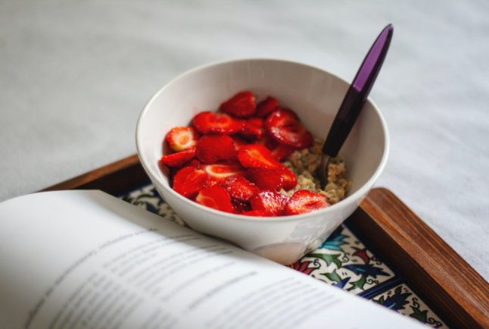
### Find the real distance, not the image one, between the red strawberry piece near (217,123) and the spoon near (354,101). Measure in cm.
Around 8.4 centimetres

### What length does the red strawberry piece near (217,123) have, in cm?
Around 3.2 centimetres

